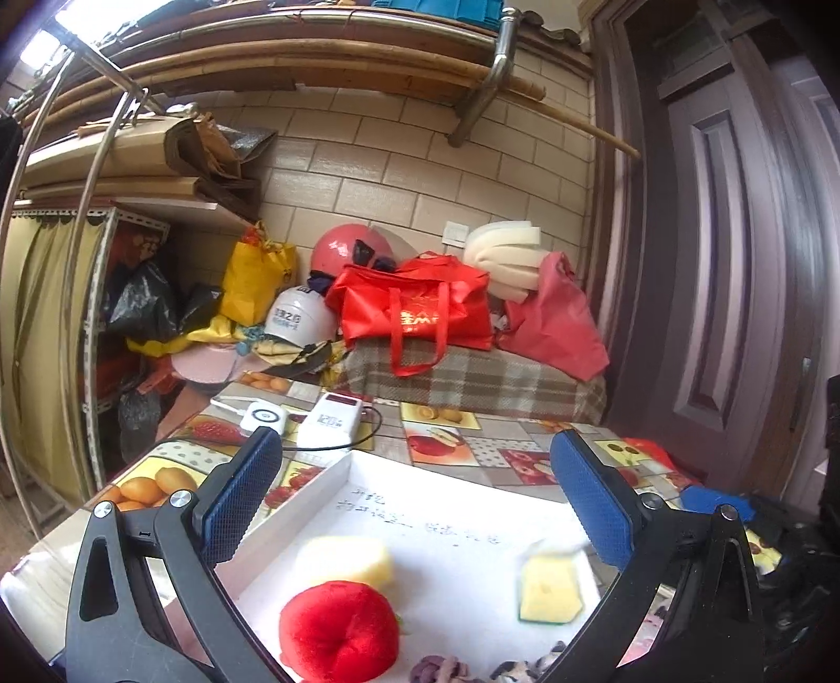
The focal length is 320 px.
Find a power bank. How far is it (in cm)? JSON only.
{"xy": [331, 421], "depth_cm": 41.4}
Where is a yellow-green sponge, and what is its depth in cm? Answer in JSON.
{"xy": [552, 589], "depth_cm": 17.8}
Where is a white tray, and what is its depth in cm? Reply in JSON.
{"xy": [447, 505], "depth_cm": 31.2}
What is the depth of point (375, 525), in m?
0.27
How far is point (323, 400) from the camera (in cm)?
48.3
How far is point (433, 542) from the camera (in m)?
0.27
